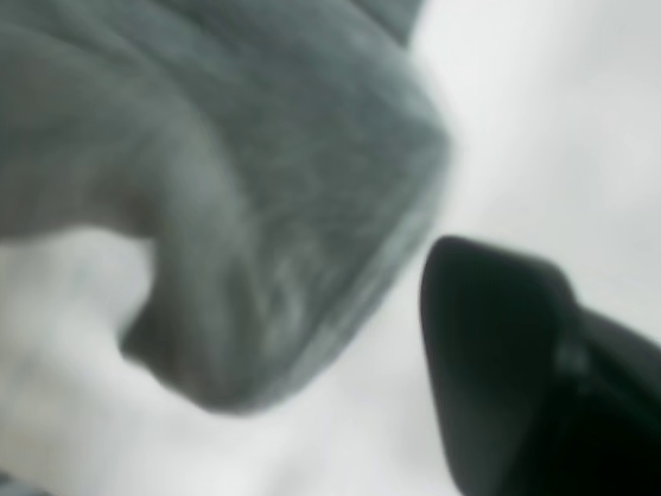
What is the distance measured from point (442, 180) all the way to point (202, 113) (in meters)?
0.08

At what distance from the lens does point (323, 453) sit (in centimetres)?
20.9

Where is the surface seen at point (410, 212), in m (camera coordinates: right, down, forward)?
(0.023, -0.010, 0.214)

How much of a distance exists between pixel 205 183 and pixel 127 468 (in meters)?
0.10

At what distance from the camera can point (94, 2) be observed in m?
0.23

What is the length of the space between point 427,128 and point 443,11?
0.127 ft

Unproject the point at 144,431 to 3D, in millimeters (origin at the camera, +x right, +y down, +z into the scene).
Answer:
(-66, 65, 219)

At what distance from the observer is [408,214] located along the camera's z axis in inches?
8.42

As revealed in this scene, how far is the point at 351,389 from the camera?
0.692ft

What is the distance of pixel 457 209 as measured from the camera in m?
0.22

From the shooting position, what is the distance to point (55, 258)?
0.23m

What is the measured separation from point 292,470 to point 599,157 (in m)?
0.13

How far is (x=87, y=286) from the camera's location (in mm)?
228

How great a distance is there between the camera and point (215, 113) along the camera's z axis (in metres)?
0.22

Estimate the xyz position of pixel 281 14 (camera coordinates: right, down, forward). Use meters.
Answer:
(-0.017, -0.076, 0.224)

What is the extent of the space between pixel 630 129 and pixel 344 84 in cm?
8.4

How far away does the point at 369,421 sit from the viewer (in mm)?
208

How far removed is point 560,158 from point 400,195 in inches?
1.85
